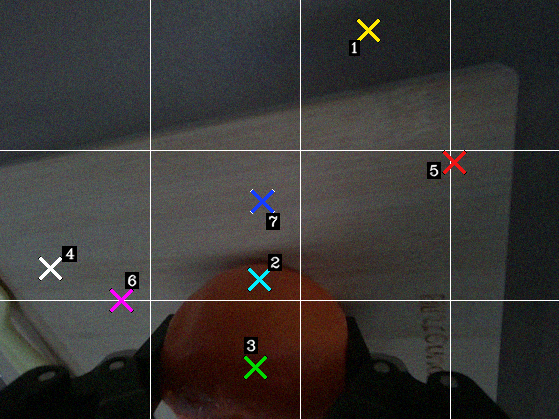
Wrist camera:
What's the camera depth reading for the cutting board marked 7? 13.8 centimeters
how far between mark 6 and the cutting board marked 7 10.5 centimeters
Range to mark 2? 13.2 centimeters
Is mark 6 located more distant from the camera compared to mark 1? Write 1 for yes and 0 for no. 1
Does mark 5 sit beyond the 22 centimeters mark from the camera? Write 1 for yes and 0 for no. 0
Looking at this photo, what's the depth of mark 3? 10.6 centimeters
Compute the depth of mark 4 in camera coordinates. 18.2 centimeters
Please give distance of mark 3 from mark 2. 3.5 centimeters
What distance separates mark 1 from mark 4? 19.3 centimeters
